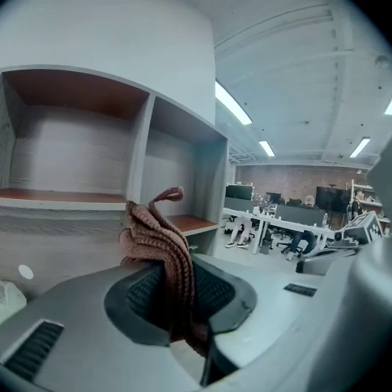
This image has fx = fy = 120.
Which is closest to the camera between the point at [80, 224] and the brown cloth near [157, 237]?
Answer:
the brown cloth near [157, 237]
Which is closest to the camera between the point at [74, 154] and the point at [257, 196]?
Answer:
the point at [74, 154]
Which is closest to the camera between the point at [93, 180] and the point at [265, 257]?
Answer:
the point at [93, 180]
Which is closest to the camera between the point at [266, 252] and the point at [165, 96]?
Answer:
the point at [165, 96]
